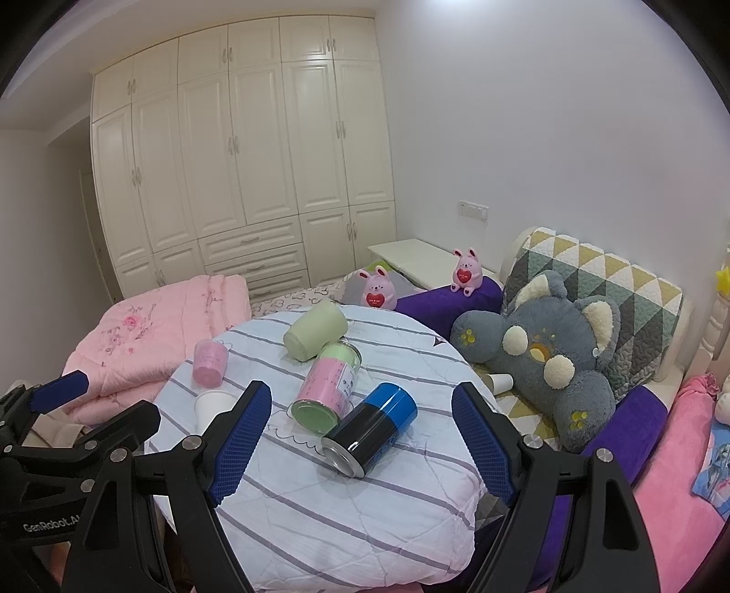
**Question:** What's the range from the camera to the white paper cup seen at (211, 407)? Round it.
**Answer:** around 12 inches

**Question:** The blue-black can seen at (372, 428) — depth? Round it.
**Answer:** around 11 inches

**Question:** Next: the small paper cup seen at (499, 382) or the spot at (401, 122), which is closer to the camera?
**Answer:** the small paper cup seen at (499, 382)

